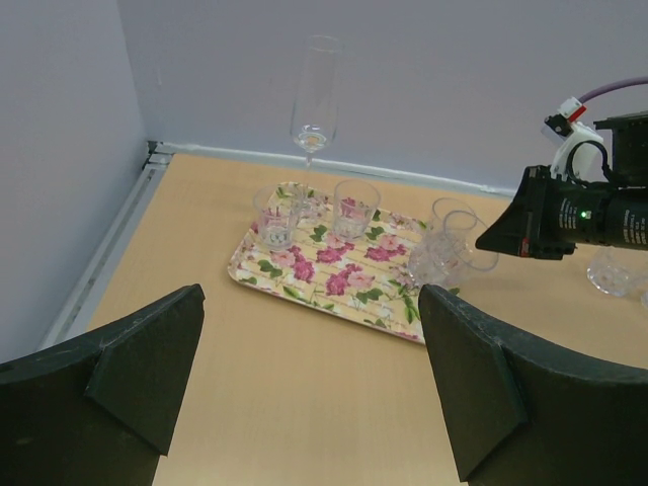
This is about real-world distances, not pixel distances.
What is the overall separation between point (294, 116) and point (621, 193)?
35.4cm

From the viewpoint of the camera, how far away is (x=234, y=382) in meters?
0.41

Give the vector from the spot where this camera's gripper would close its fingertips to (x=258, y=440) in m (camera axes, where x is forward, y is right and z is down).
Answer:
(0.231, -0.060, 0.169)

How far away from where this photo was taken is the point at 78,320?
1.468ft

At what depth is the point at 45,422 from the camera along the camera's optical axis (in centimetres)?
6.7

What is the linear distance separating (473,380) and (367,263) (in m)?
0.45

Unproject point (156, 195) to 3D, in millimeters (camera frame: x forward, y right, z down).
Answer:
(586, -253, -79)

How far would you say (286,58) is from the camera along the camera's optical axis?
585 millimetres

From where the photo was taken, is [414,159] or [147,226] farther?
[414,159]

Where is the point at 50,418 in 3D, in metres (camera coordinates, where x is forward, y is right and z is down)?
(0.068, -0.048, 0.030)

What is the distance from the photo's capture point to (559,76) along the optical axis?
59.1 cm

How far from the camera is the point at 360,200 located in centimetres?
57.0

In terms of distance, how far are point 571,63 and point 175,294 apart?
0.67m

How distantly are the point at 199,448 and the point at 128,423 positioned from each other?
1.043 ft

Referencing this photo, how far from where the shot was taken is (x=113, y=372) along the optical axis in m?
0.09

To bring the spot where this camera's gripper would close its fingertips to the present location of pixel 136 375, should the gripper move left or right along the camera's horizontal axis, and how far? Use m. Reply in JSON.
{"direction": "left", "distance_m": 0.042}

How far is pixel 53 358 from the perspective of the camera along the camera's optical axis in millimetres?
80

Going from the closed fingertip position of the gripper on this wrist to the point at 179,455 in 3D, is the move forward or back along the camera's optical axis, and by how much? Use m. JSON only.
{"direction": "forward", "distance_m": 0.212}

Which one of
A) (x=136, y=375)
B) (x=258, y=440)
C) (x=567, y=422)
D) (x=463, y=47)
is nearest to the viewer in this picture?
(x=567, y=422)

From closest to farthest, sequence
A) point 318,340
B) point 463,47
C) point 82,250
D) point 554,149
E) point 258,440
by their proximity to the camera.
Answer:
point 258,440 < point 318,340 < point 82,250 < point 463,47 < point 554,149

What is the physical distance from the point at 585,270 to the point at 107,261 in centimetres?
70.0

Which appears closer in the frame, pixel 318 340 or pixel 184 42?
pixel 318 340

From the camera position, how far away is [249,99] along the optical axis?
63.7 cm

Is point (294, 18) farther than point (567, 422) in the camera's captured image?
Yes

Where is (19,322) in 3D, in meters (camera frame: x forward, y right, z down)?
(0.413, -0.324, 0.078)

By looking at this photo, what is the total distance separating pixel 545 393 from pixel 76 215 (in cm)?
55.9

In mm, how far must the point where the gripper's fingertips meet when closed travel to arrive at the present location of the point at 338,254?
405
